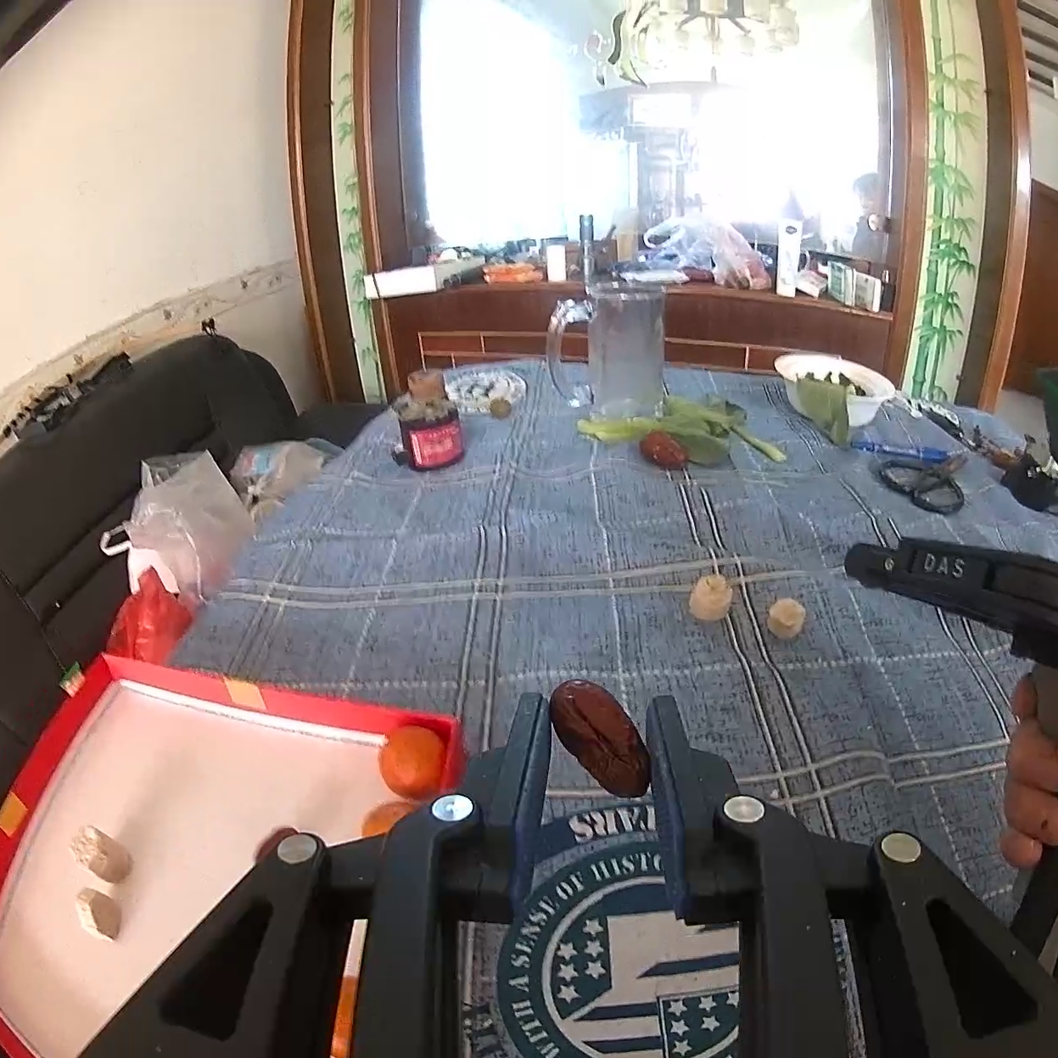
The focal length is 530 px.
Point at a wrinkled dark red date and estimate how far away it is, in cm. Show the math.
Position in the image: (591, 725)
Edges: (580, 761), (627, 715)
Size in pixels = sqrt((627 - 580)^2 + (761 - 715)^2) = 66 px
Physical size: about 1.5 cm
Distance from the camera = focal length * physical size / size in pixels = 530 * 1.5 / 66 = 12.0 cm
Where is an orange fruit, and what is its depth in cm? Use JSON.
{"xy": [412, 756], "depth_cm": 20.4}
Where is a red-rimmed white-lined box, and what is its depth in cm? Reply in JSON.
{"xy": [190, 768], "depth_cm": 20.1}
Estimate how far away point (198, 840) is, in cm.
17.0
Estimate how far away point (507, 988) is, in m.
0.15
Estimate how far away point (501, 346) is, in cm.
108.7
